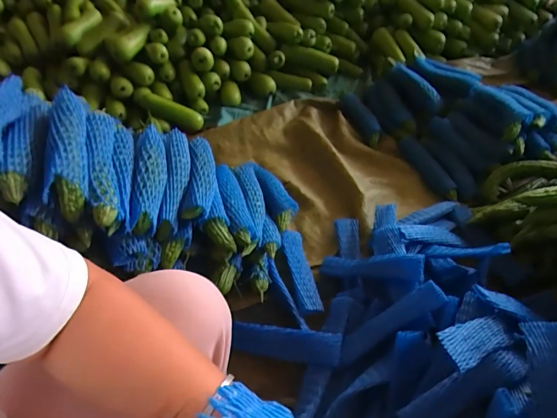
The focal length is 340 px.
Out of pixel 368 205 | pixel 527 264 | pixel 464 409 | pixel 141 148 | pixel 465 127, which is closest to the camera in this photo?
pixel 464 409

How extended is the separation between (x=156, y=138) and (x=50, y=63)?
30.75 inches

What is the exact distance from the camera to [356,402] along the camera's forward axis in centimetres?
54.9

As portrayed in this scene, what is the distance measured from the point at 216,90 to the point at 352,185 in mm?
597

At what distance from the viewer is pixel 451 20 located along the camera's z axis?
1318mm

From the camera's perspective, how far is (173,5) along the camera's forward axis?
1136 millimetres

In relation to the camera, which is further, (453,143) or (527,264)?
(453,143)

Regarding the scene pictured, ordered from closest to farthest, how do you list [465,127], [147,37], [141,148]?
[141,148]
[465,127]
[147,37]

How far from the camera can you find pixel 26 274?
0.749 ft

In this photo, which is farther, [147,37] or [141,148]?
[147,37]

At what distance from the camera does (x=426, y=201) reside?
3.036ft

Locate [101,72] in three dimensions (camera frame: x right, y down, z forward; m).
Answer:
(-0.555, -0.425, 1.067)

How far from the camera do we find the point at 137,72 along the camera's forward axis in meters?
1.109

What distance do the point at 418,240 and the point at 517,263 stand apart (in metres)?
0.216

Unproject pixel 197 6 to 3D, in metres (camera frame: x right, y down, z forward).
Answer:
(-0.309, -0.774, 1.306)

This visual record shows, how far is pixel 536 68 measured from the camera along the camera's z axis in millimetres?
1283

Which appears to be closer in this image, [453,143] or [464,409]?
[464,409]

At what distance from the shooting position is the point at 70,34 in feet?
3.655

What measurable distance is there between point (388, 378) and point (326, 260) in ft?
0.952

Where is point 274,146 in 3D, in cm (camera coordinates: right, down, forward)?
(-1.4, -20.1, 109.3)

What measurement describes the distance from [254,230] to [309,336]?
22.5 centimetres

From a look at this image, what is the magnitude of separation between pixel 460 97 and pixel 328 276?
0.708m

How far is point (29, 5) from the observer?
48.06 inches
